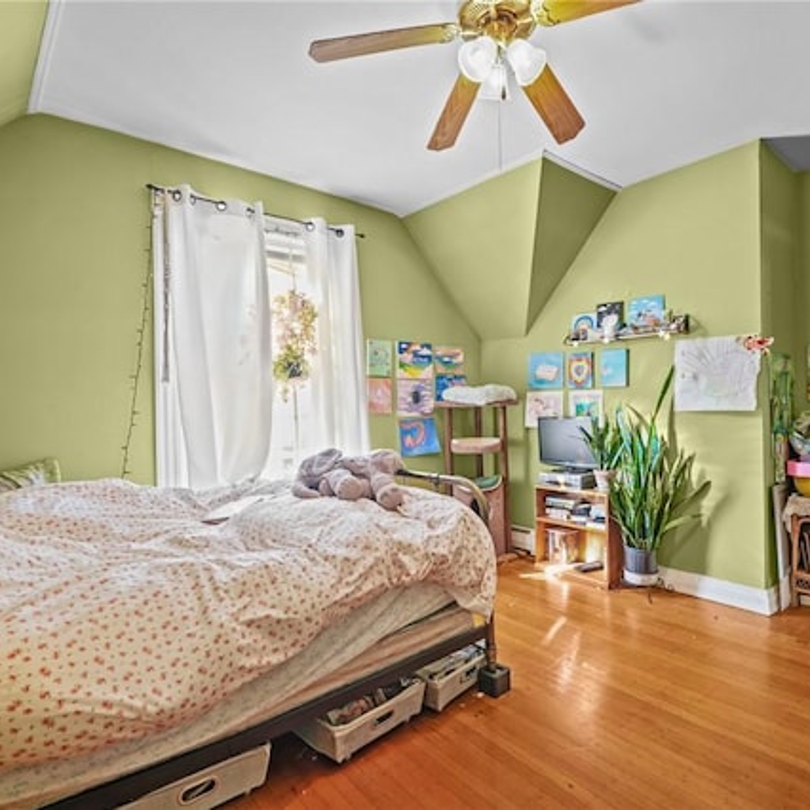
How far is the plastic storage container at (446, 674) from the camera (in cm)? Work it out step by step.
Edge pixels: (482, 645), (425, 707)
Actual size: about 33.2 cm
Apparent size = sqrt((482 - 425)^2 + (707 - 645)^2) = 84 px
Focal length: about 530 px
Depth = focal length * actual size / apparent size = 530 * 33.2 / 84 = 209.5 cm
